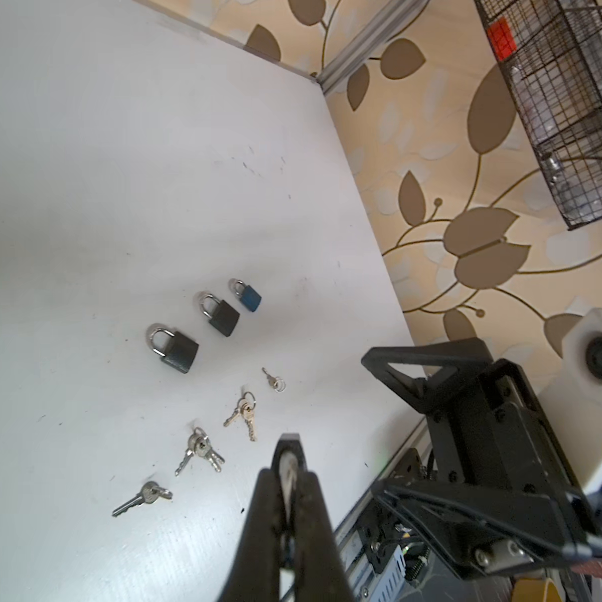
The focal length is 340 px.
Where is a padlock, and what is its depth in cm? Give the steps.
Position in the image: (178, 352)
Edges: (148, 334), (193, 359)
Span in pixels = sqrt((193 - 148)^2 + (359 - 334)^2) = 51 px
Actual span: about 5.1 cm
Distance from the camera = focal length * actual span / span in pixels = 340 * 5.1 / 51 = 34.0 cm
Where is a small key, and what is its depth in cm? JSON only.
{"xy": [152, 490], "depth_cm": 29.8}
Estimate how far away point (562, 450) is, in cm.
18.3
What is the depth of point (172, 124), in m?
0.435
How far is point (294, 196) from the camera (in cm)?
57.0
